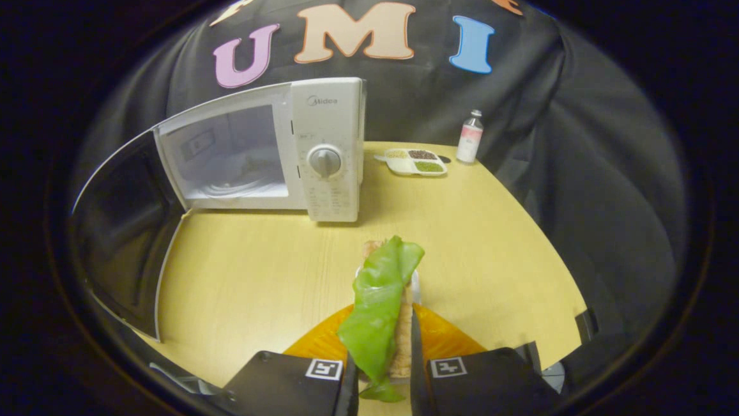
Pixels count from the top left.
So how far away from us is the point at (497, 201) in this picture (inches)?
It's 17.0 in away.
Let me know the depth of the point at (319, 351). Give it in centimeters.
Somewhere near 7.3 cm.
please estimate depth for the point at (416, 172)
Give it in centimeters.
49.4 cm from the camera.
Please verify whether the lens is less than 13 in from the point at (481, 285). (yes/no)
Yes.
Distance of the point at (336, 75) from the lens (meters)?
I'd say 0.516 m.
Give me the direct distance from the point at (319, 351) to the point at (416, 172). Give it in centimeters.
About 47.7 cm, straight-line.
